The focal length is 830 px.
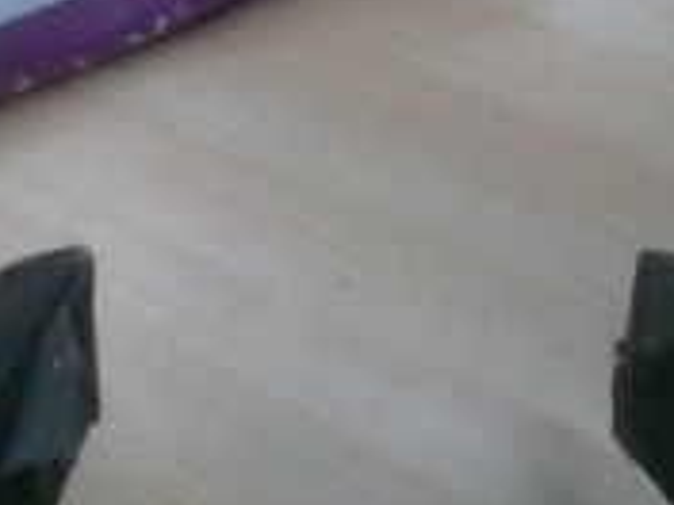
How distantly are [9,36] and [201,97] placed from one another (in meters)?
0.036

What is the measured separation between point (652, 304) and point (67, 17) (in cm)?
11.2

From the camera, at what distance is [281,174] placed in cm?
14.9

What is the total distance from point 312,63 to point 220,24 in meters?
0.021

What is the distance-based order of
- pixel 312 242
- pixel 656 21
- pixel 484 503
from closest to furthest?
pixel 484 503 → pixel 312 242 → pixel 656 21

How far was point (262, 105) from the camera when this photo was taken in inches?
6.15

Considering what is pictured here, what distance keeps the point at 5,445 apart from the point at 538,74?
121 millimetres

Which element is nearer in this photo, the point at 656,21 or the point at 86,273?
the point at 86,273

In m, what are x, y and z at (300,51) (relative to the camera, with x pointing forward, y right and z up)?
(0.162, -0.007, 0.039)

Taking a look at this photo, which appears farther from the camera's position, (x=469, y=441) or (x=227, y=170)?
(x=227, y=170)

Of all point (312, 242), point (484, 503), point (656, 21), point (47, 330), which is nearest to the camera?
point (47, 330)

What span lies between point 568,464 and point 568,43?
0.264 ft

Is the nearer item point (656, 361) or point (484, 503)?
point (656, 361)

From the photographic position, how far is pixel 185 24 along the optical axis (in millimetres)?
166

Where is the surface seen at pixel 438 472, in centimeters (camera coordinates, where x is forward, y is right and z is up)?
(12.4, 1.5, -3.2)

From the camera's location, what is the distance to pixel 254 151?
151 millimetres

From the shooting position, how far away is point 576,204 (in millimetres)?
145

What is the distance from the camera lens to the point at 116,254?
0.465 ft

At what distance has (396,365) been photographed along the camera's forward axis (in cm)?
13.2

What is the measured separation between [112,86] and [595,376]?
0.102 metres

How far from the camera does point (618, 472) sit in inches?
4.87

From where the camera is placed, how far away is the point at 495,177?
0.484ft

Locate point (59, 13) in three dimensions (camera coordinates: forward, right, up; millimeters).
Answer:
(147, -51, 44)
